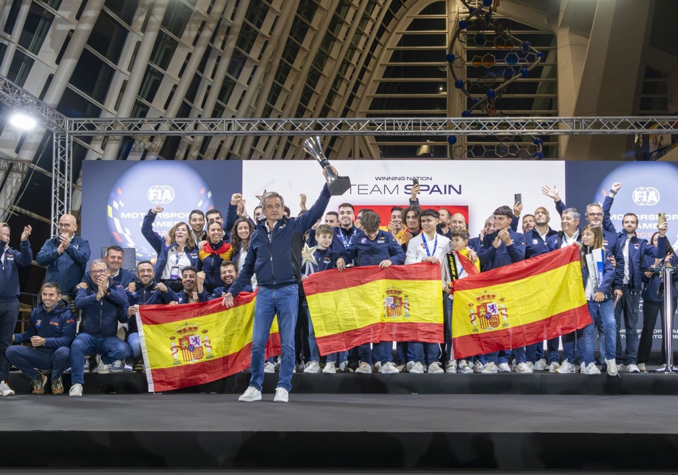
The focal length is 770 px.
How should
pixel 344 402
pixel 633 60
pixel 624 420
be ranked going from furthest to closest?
1. pixel 633 60
2. pixel 344 402
3. pixel 624 420

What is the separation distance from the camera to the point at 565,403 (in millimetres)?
6379

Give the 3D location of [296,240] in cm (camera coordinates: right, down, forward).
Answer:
(-37, 3, 671)

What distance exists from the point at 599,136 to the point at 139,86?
14.1 meters

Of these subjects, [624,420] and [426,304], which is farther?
[426,304]

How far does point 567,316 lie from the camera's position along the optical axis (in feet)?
25.7

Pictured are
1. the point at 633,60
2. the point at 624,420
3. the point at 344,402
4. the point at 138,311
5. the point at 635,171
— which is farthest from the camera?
the point at 633,60

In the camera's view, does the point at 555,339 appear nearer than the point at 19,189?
Yes

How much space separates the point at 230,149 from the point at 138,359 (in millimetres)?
15895

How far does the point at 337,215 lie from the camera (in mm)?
9594

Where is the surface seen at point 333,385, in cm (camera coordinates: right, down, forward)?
(-6, 145, 753)

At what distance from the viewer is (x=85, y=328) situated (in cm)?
782

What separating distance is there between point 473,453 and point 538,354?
4.16m

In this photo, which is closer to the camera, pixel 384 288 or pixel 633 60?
pixel 384 288

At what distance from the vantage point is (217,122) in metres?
13.5

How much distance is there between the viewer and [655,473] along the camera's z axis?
455cm

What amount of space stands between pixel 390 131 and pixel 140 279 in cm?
600

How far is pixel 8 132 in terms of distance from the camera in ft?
43.2

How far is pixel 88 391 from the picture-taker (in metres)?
7.68

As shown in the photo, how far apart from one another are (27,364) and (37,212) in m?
7.83

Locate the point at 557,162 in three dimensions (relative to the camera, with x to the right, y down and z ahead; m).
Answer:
(3.56, -1.23, 12.57)

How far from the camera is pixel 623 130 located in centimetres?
1282

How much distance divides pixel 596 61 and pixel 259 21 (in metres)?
10.0
